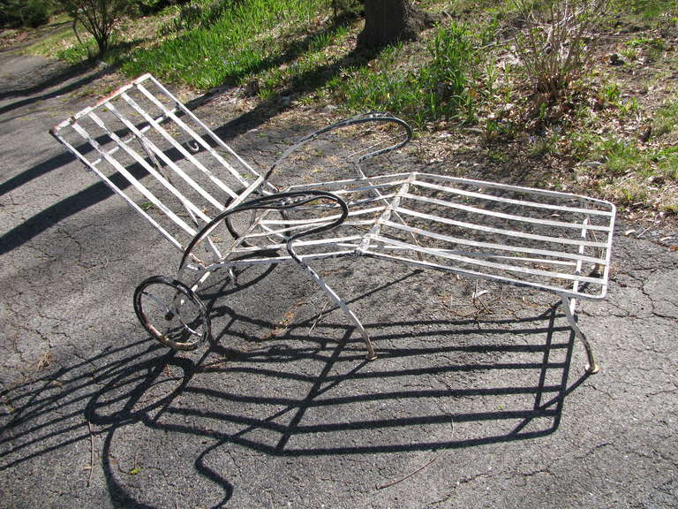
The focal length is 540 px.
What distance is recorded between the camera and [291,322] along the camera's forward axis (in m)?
3.32

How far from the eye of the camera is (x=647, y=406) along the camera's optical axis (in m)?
2.47

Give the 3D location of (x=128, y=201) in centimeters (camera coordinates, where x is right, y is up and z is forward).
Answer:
(-123, 31, 315)

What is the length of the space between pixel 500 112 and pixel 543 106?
423 mm

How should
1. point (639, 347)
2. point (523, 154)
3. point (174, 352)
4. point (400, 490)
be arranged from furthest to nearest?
1. point (523, 154)
2. point (174, 352)
3. point (639, 347)
4. point (400, 490)

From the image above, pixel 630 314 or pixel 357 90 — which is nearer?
pixel 630 314

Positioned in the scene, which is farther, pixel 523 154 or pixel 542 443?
pixel 523 154

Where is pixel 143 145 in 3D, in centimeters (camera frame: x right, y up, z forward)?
(-131, 73, 360)

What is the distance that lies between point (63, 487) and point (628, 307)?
3.10 metres

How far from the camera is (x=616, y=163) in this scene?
404 centimetres

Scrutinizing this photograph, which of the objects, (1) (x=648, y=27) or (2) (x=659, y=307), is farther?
(1) (x=648, y=27)

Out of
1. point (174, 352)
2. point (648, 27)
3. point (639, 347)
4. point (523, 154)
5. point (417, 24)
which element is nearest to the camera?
point (639, 347)

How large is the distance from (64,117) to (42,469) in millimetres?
6187

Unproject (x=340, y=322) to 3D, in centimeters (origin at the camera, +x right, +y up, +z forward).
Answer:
(1, -41, 327)

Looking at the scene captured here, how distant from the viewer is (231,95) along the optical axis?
7.06 meters

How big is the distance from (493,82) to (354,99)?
147 centimetres

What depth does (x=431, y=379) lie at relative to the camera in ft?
9.13

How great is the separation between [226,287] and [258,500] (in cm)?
167

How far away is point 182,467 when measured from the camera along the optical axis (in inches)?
102

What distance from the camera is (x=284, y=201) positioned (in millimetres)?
2828

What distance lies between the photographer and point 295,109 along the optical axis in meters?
6.28

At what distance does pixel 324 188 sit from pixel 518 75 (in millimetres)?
2873

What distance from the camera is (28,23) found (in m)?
15.2
